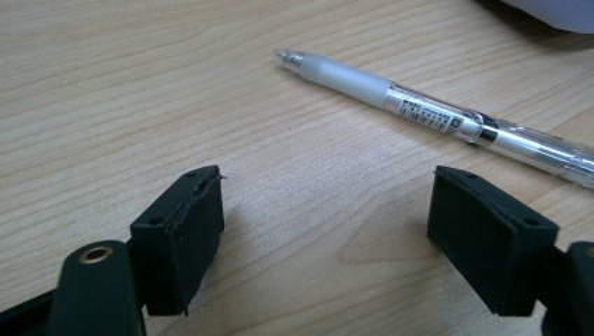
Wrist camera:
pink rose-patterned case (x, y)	No pink rose-patterned case in this image.
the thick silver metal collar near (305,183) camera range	Not in the image.
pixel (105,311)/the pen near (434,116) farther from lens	The pen near (434,116).
